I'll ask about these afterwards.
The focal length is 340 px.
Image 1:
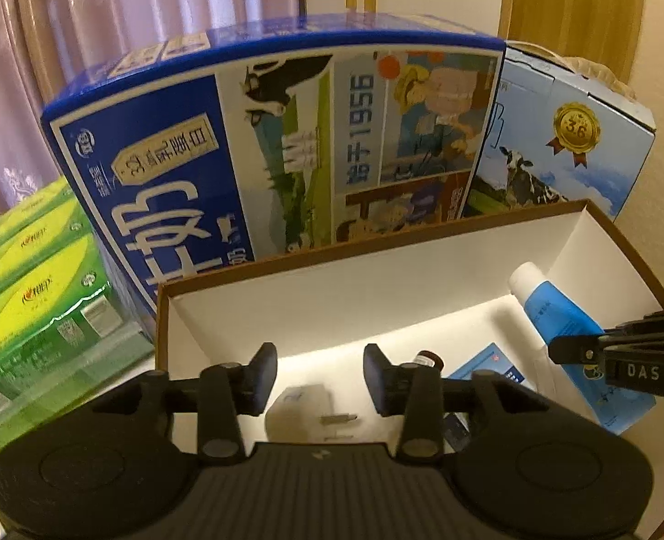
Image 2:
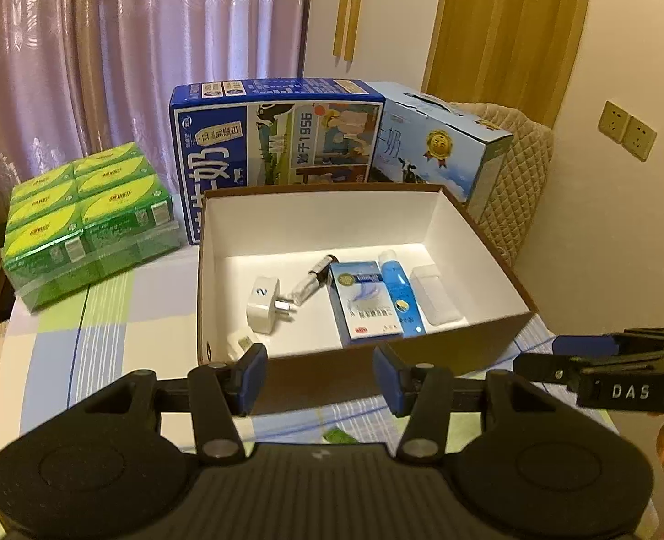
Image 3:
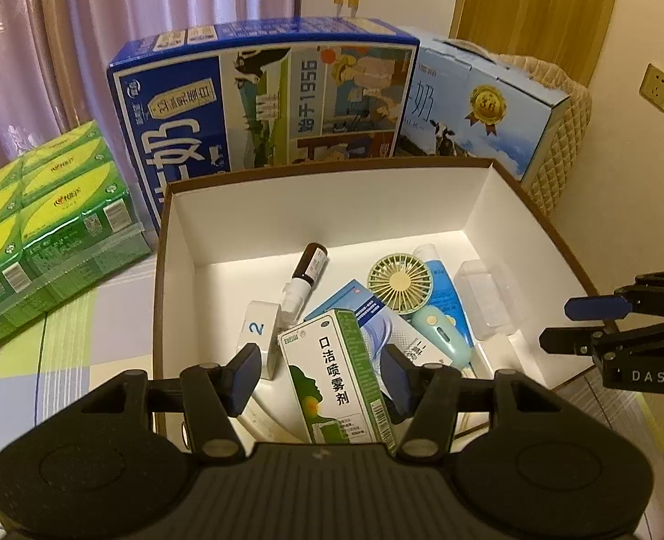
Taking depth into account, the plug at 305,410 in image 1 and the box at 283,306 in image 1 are 0.089 m apart.
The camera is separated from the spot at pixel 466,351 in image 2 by 0.333 m.
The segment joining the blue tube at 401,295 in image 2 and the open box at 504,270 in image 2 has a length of 0.145 m.
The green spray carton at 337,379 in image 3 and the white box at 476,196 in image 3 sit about 0.282 m from each other.
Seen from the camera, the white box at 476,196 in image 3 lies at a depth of 0.381 m.
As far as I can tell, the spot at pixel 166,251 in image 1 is 0.202 m from the camera.
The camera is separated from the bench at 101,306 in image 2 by 0.387 m.
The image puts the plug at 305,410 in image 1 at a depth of 0.246 m.
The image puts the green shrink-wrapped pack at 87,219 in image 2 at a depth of 0.364 m.
